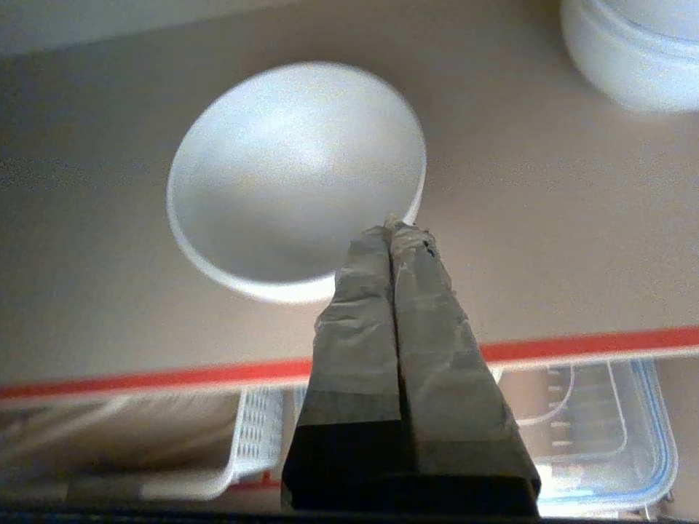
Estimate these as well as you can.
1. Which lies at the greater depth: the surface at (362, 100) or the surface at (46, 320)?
the surface at (46, 320)
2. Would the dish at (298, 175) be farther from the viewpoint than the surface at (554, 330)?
yep
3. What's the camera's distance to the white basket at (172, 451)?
about 18.1 in
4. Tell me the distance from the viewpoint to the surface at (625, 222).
about 9.5 in
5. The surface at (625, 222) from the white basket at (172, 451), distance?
about 17.3 in
